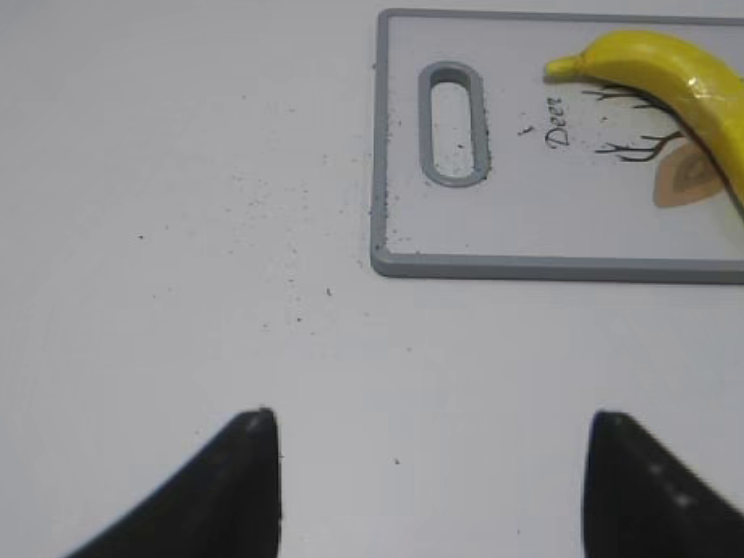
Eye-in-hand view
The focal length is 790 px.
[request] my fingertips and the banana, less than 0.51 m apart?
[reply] Yep
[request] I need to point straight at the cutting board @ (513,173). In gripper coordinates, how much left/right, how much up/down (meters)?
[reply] 0.052 m right; 0.042 m down
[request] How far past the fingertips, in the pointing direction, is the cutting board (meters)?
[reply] 0.352 m
